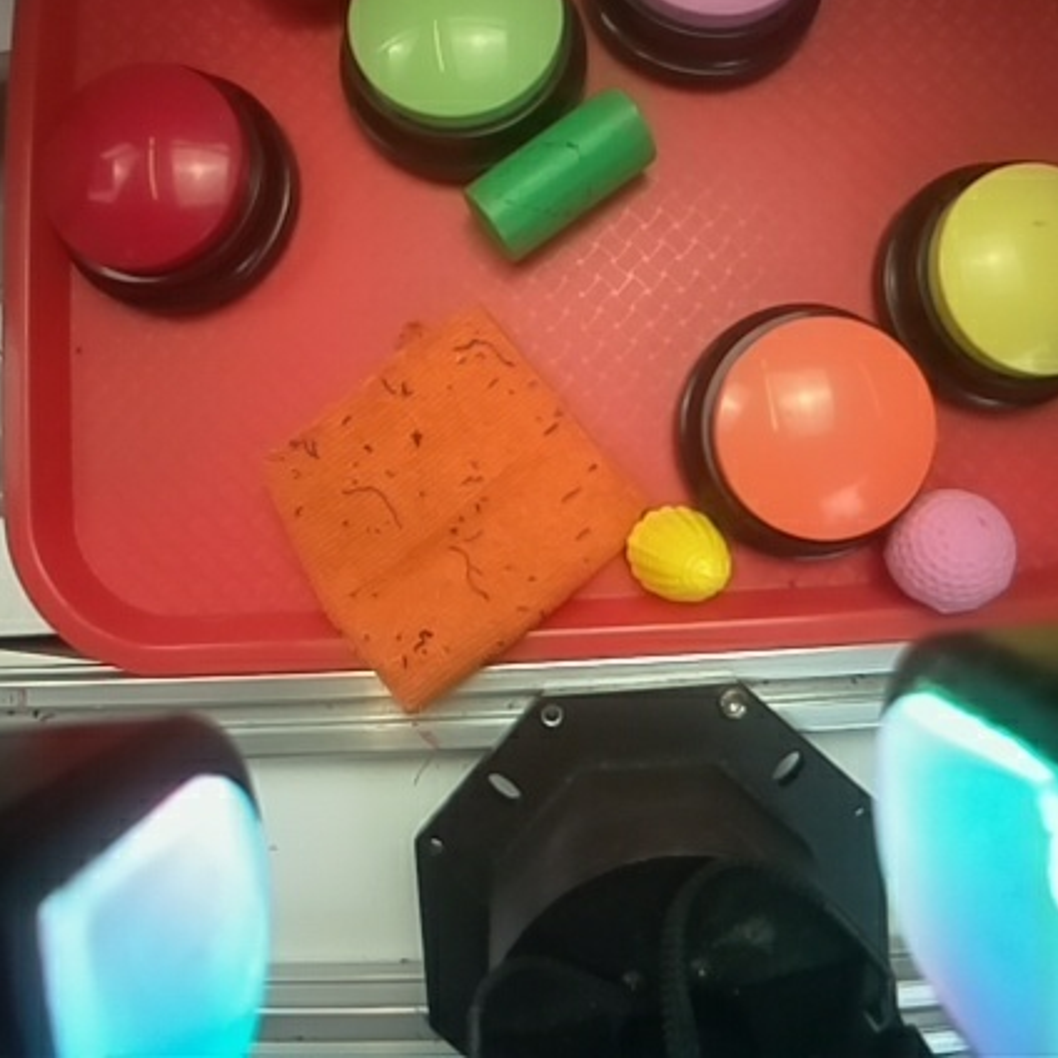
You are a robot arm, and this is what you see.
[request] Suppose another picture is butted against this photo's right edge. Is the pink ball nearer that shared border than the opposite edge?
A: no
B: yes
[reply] B: yes
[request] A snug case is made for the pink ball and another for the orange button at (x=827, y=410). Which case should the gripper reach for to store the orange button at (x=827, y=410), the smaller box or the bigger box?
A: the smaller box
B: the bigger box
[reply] B: the bigger box
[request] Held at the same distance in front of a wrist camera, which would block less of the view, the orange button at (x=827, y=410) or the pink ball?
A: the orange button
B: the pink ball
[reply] B: the pink ball
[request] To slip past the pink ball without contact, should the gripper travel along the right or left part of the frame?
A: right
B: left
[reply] B: left
